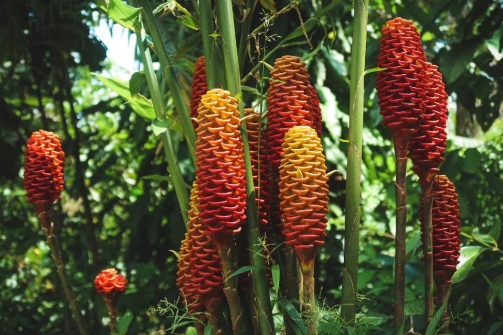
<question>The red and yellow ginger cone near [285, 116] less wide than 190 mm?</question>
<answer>Yes.</answer>
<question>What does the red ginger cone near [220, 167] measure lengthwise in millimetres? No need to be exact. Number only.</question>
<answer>219</answer>
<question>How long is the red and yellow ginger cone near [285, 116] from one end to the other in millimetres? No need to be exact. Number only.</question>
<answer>281</answer>
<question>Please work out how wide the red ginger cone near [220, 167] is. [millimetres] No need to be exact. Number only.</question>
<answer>67</answer>
